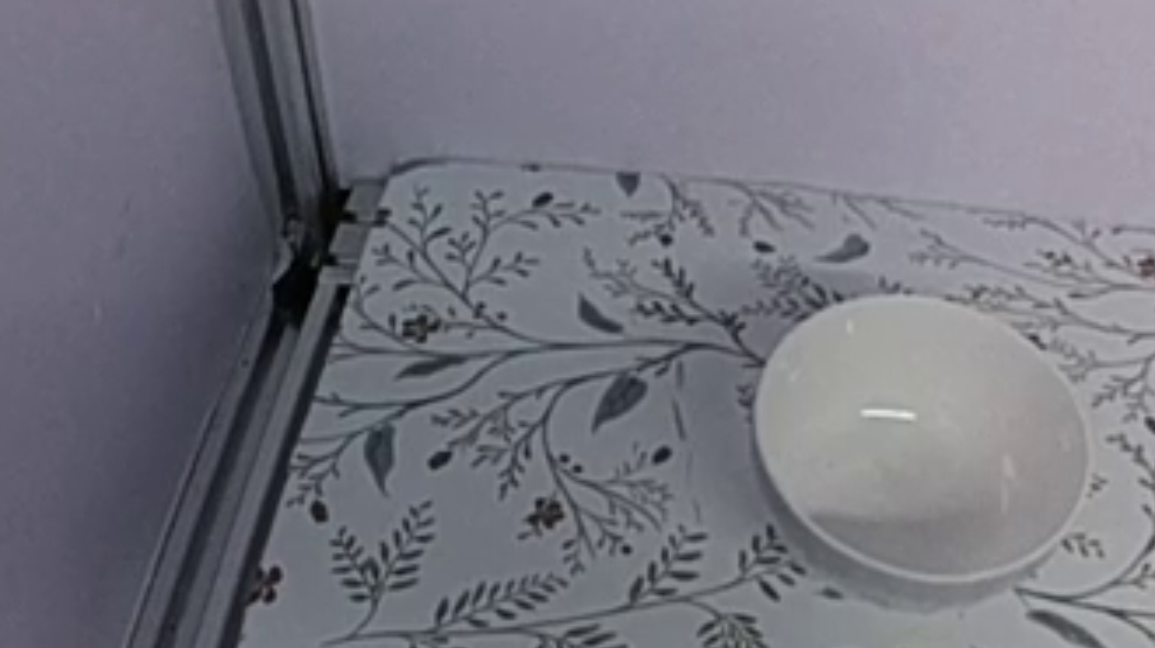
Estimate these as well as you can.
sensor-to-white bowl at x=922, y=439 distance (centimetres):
42.7
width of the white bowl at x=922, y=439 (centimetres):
11.4
